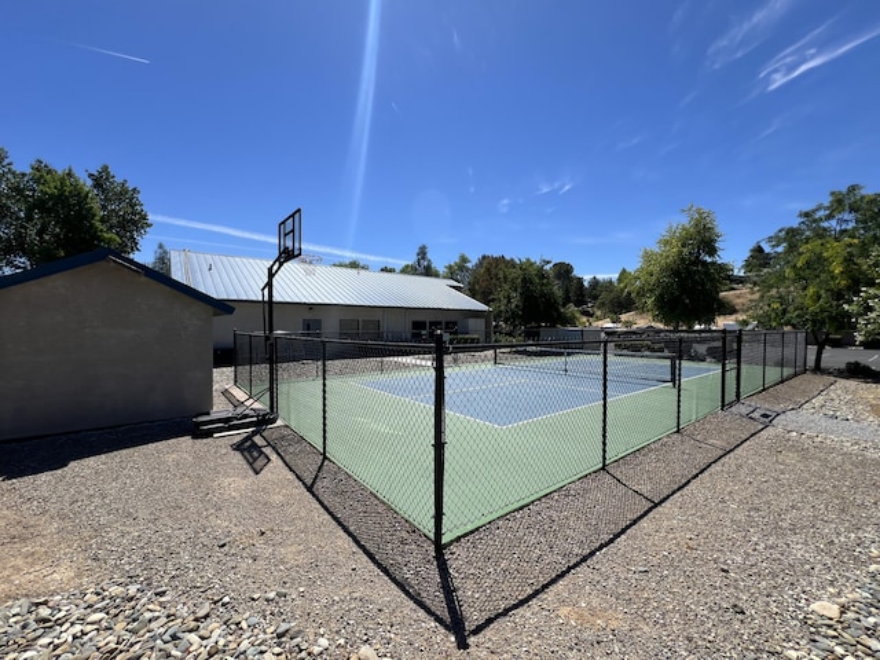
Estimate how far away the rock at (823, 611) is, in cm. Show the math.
Edges: (810, 604), (841, 615)
Real size: about 23.6 cm
Size in pixels = sqrt((841 - 810)^2 + (615 - 604)^2) = 33 px
Focal length: about 390 px
Depth = focal length * real size / size in pixels = 390 * 23.6 / 33 = 278.9 cm
